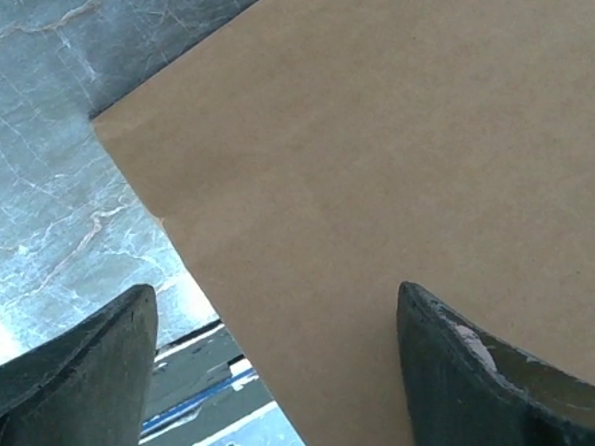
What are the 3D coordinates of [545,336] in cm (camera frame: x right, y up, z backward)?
(6.2, -2.8, -14.7)

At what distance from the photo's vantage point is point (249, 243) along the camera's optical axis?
0.17 metres

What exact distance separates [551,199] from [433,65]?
0.06 metres

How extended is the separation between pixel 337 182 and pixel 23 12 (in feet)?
0.40

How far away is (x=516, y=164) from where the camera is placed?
0.17m

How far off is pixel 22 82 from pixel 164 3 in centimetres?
6.0

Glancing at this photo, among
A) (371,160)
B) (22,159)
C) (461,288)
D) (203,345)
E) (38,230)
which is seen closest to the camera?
(461,288)

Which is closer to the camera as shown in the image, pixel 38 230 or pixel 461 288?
pixel 461 288

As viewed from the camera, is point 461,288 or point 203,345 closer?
point 461,288

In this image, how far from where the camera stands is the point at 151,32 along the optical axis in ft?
0.73

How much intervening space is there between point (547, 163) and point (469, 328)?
0.250 ft

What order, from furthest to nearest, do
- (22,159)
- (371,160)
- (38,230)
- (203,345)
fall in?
(203,345), (38,230), (22,159), (371,160)

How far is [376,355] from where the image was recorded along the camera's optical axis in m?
0.15

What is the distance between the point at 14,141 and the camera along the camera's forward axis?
0.22 meters

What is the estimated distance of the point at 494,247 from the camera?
0.517ft

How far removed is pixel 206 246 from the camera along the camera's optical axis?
174 millimetres

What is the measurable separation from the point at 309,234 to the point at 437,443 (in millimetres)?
73

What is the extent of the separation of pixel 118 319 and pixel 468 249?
0.307 feet

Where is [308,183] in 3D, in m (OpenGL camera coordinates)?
(0.003, 0.012, -0.177)

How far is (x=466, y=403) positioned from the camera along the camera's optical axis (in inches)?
3.69

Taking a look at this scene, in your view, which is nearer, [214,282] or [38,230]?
[214,282]

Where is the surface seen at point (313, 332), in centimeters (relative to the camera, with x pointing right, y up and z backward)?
(0.4, -2.9, -15.6)

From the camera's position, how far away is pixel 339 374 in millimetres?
150
